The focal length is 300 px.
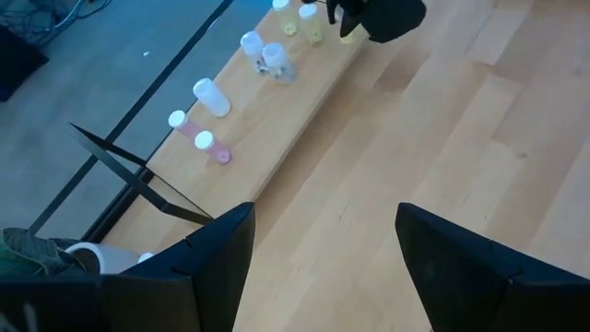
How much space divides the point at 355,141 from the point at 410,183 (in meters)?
0.103

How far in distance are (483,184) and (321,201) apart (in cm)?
21.8

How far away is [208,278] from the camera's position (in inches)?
2.65

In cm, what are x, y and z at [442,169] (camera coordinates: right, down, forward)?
(20.0, 0.0, 41.2)

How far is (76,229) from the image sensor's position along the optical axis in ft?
5.318

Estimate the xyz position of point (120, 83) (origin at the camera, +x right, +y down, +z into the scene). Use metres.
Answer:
(-1.190, -0.573, 1.982)

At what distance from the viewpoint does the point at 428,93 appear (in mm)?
459

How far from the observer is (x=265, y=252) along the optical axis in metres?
0.431

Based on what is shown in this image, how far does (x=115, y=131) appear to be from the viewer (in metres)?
1.825

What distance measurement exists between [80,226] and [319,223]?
172.6cm

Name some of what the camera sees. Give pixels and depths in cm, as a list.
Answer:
- shelf (276,120): 45.7 cm

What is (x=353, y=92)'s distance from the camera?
49.3 cm

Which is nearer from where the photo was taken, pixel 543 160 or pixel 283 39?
pixel 543 160

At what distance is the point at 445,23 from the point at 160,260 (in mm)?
581

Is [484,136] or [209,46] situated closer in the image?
[484,136]

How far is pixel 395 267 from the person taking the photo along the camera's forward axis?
38.1cm

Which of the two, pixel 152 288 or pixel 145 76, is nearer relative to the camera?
pixel 152 288

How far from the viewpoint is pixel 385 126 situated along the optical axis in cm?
45.6
